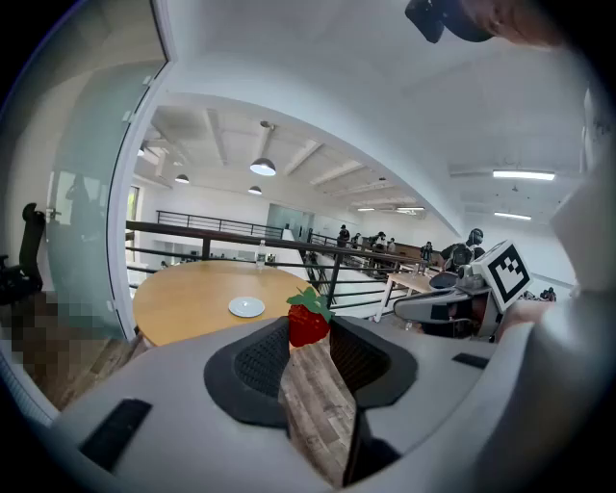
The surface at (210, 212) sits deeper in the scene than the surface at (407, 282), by 3.85 m.
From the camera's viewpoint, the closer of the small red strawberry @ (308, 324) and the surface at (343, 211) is the small red strawberry @ (308, 324).
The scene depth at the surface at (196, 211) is 5.19 m.
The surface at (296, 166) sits 5.28 m from the camera.
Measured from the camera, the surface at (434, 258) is 4.96 m away.
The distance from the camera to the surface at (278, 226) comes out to 7.08 m.
